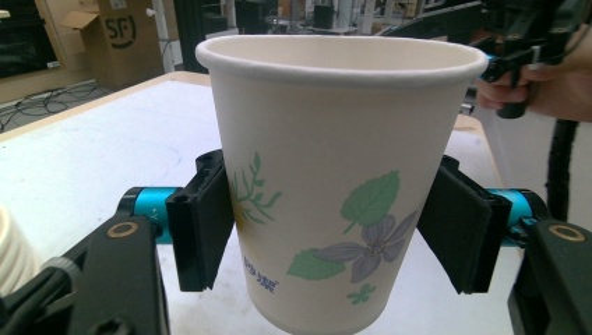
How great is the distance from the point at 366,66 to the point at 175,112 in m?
0.362

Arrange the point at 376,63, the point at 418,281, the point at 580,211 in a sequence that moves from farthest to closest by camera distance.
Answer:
the point at 580,211, the point at 418,281, the point at 376,63

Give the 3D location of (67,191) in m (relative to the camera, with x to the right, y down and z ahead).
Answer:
(-0.200, 0.022, 0.263)

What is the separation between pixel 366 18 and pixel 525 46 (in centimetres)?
242.9

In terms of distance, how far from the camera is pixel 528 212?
7.3 centimetres

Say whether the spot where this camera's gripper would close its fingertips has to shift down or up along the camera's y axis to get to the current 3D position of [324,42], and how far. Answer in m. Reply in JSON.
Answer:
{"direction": "up", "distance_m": 0.052}

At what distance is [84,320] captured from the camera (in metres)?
0.043

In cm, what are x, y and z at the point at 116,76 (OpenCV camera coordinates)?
(-129.6, -65.7, 217.1)

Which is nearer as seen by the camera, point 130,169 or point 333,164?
point 333,164

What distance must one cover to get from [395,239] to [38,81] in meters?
2.841

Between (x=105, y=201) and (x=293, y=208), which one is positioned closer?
(x=293, y=208)

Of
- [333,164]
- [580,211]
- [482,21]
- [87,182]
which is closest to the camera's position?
[333,164]

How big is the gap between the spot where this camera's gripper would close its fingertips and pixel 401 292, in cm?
12.1

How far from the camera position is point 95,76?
7.521 feet

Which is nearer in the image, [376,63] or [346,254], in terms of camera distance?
[346,254]

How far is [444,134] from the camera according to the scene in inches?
2.66

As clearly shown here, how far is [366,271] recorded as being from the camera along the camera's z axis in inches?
3.13

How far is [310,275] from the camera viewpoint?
3.08 inches

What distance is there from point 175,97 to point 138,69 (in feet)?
7.213

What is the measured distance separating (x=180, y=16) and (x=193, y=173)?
3.734 feet

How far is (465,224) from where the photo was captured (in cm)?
7.2

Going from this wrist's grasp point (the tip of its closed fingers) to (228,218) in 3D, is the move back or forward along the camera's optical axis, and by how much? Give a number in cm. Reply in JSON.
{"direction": "back", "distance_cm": 2.5}

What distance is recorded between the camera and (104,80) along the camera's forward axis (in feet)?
7.437

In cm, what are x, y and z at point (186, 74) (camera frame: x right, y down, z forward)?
(-22.6, -19.1, 62.3)

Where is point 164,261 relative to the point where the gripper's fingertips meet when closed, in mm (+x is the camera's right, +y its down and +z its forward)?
(-99, 57, 91)

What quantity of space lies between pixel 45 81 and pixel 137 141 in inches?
99.01

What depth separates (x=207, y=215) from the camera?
75mm
